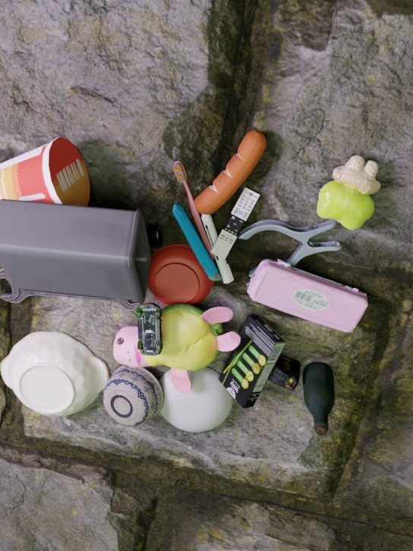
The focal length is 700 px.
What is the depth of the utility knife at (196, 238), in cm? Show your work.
Edges: (173, 204), (217, 281)
Real size across the line of sight ≈ 15.0 cm
Apparent size = √((217 - 173)² + (281 - 204)²) = 89 px
Distance = focal length · real size / apparent size = 700 · 15.0 / 89 = 118.0 cm
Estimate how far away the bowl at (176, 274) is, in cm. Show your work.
Edges: (147, 282), (214, 282)
Real size across the line of sight ≈ 11.5 cm
Apparent size = 214 - 147 = 67 px
Distance = focal length · real size / apparent size = 700 · 11.5 / 67 = 120.1 cm
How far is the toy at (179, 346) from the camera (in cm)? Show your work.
Edges: (113, 343), (239, 343)
Real size across the line of sight ≈ 22.5 cm
Apparent size = 239 - 113 = 126 px
Distance = focal length · real size / apparent size = 700 · 22.5 / 126 = 125.0 cm
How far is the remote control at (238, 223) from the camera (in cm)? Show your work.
Edges: (253, 190), (216, 258)
Real size across the line of sight ≈ 12.9 cm
Apparent size = √((253 - 216)² + (258 - 190)²) = 77 px
Distance = focal length · real size / apparent size = 700 · 12.9 / 77 = 117.3 cm
